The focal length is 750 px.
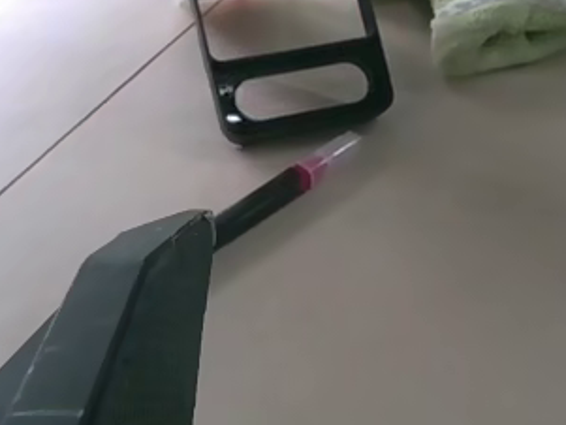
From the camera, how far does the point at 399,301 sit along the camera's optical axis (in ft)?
0.824

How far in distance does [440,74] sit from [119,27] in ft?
0.567

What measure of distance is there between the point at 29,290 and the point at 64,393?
0.689ft

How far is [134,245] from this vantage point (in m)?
0.085

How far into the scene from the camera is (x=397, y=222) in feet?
0.925

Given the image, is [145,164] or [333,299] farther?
[145,164]

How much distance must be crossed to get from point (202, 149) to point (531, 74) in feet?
0.552

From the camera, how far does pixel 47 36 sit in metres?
0.395

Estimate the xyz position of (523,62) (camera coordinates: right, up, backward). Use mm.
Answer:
(122, 76, -367)

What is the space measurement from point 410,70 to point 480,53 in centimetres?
3.5

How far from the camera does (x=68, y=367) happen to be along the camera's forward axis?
2.60 inches

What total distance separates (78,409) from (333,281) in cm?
20.1

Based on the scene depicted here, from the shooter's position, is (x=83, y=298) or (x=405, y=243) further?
(x=405, y=243)

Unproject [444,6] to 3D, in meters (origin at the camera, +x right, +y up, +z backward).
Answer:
(0.078, 0.100, -0.352)

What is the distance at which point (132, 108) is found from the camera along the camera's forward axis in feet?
1.134

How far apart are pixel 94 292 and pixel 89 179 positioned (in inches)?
9.49

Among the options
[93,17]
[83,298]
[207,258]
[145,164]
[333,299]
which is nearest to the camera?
[83,298]

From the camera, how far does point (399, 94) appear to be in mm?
351

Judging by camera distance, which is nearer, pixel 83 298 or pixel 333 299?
pixel 83 298

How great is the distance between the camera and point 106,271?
3.06 inches

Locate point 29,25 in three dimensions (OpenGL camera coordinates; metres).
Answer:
(-0.135, 0.101, -0.406)

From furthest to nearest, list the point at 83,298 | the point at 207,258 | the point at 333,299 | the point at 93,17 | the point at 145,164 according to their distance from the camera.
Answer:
the point at 93,17, the point at 145,164, the point at 333,299, the point at 207,258, the point at 83,298

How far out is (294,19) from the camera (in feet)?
1.322
